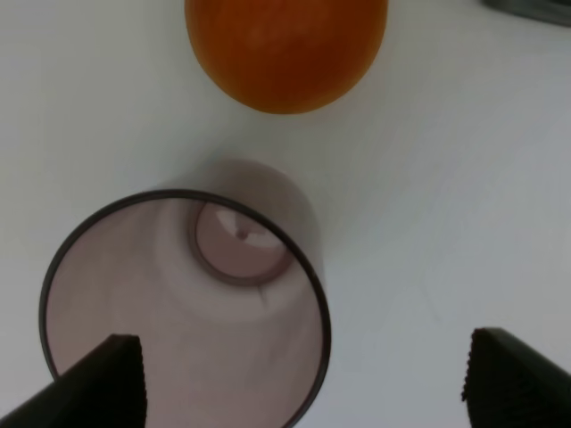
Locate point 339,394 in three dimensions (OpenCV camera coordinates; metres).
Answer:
(0.028, 0.090, 0.269)

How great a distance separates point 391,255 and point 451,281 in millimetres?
30

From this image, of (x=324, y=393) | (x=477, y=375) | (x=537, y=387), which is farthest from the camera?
(x=324, y=393)

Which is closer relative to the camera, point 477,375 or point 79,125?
point 477,375

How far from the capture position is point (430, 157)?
23.5cm

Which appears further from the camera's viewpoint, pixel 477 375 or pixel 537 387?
pixel 477 375

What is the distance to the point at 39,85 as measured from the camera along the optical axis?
0.243 meters

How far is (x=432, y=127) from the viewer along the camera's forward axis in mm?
231

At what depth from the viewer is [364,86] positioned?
0.229m

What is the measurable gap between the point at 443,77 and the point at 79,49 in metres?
0.155

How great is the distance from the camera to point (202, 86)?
236mm

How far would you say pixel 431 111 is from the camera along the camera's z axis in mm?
229

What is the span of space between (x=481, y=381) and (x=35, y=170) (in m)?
0.217

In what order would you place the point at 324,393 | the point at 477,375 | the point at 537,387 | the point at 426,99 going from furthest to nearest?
the point at 324,393 > the point at 426,99 > the point at 477,375 > the point at 537,387

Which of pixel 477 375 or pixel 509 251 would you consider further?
pixel 509 251

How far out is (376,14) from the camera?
0.671 feet

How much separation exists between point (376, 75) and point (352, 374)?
0.464 feet

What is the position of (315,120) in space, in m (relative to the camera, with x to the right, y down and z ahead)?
(0.014, -0.040, 0.235)

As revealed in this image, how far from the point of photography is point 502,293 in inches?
9.75

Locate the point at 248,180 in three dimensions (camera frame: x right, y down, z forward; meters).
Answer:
(-0.015, -0.014, 0.245)

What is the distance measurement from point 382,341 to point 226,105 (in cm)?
13.2

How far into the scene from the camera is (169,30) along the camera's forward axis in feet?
0.757

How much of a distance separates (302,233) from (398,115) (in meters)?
0.067
